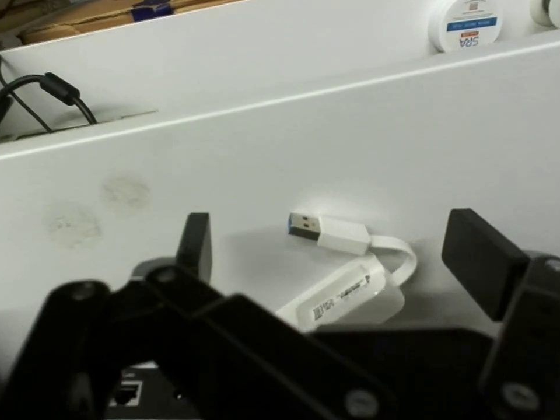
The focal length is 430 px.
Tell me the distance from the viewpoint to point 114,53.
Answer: 0.437m
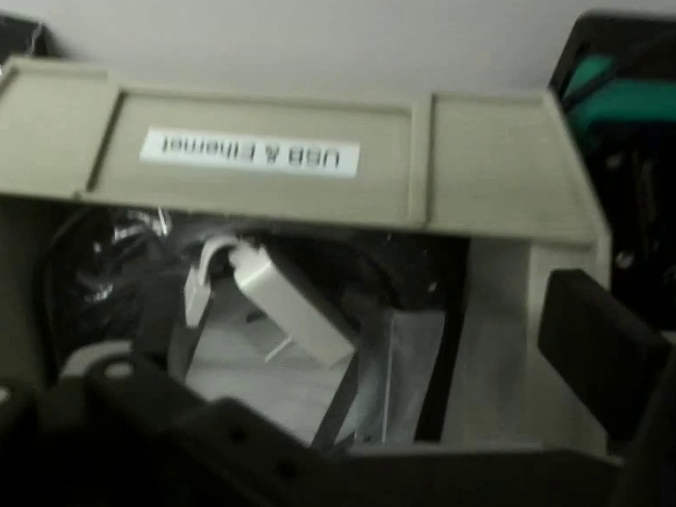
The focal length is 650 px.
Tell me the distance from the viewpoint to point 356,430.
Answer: 0.272m
